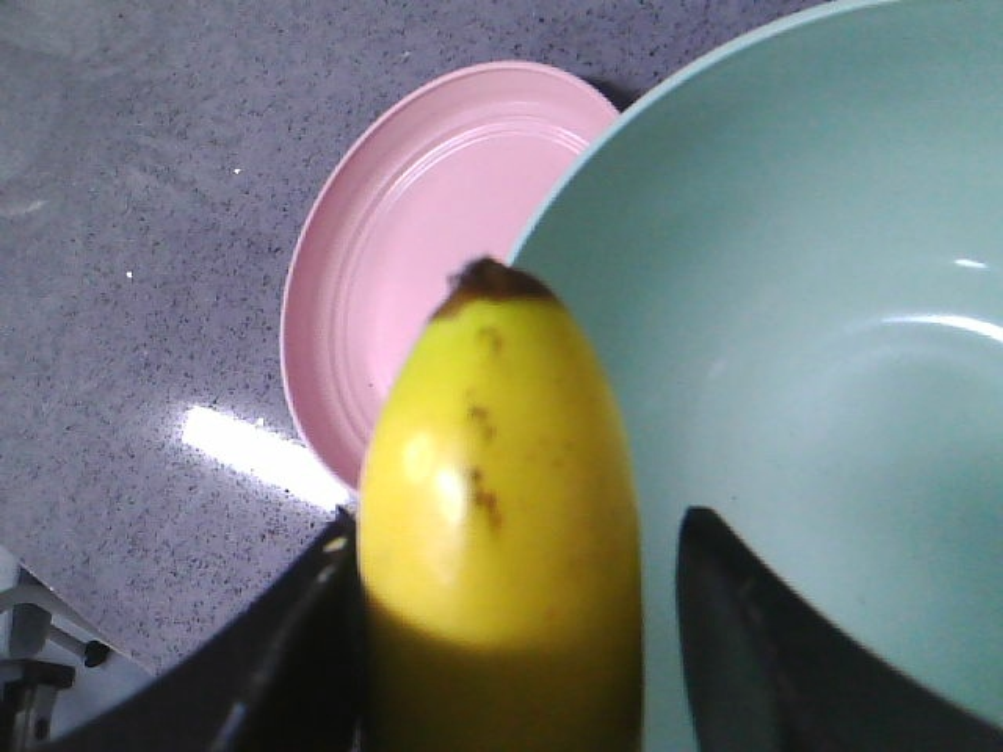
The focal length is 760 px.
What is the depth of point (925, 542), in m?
0.22
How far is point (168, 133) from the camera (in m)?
0.56
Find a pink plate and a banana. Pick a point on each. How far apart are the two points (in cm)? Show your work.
Pink plate: pixel (441, 187), depth ≈ 37.3 cm
Banana: pixel (499, 567), depth ≈ 8.8 cm
Difference in the image plane ≈ 11.2 cm
Depth difference = 37.3 - 8.8 = 28.5 cm
Straight-line distance = sqrt(difference in the image plane^2 + depth difference^2) = sqrt(11.2^2 + 28.5^2) = 30.6 cm
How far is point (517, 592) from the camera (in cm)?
8.8
